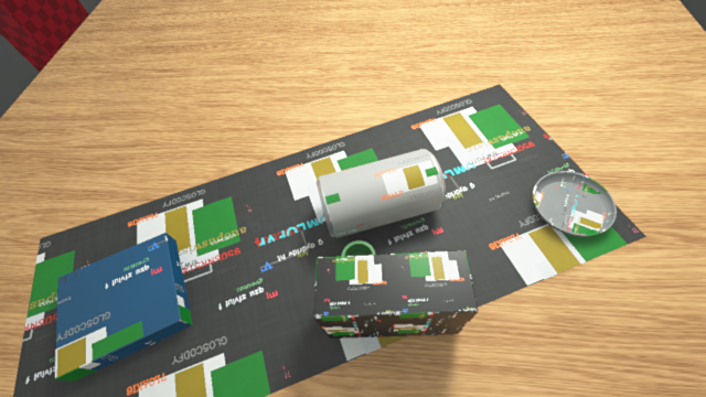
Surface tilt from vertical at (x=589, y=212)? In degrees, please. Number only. 90
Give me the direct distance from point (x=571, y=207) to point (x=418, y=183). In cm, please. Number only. 17.5
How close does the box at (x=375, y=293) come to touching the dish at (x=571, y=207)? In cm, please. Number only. 12.0
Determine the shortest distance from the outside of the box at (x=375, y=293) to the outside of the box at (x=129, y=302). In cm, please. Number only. 13.6
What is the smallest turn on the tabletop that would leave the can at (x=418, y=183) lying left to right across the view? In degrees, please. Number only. 15
